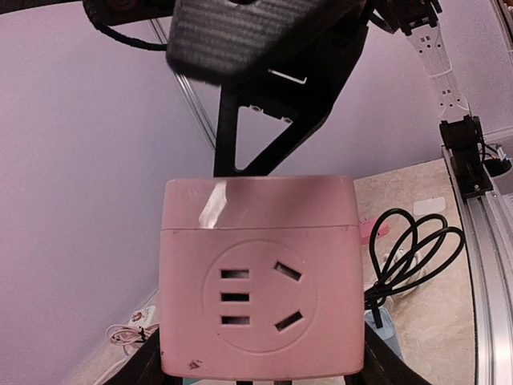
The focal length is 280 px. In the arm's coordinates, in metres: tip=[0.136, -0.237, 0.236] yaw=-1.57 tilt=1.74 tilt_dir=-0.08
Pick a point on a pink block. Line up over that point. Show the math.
Pink block: at (260, 300)
Going straight down, the gripper lands at: (260, 333)
Error right in the image ~ 0.011 m
Error up in the image ~ -0.016 m (as if seen from straight overhead; perspective puts the point's pixel above the landing spot)
Image right, in the arm's axes = (cos(yaw), sin(yaw)) = (cos(-1.57), sin(-1.57)) = (0.001, -1.000)
Image up, in the arm's axes = (-sin(yaw), cos(yaw)) = (1.000, 0.001)
Move = error right * image right + error up * image up = 0.011 * (0.001, -1.000) + (-0.016) * (1.000, 0.001) = (-0.016, -0.011) m
New position = tip + move = (0.136, -0.237) + (-0.016, -0.011) = (0.120, -0.248) m
Length of the move = sqrt((-0.016)**2 + (-0.011)**2) = 0.019 m
Lined up already (within 0.02 m)? 0.019 < 0.02, so yes
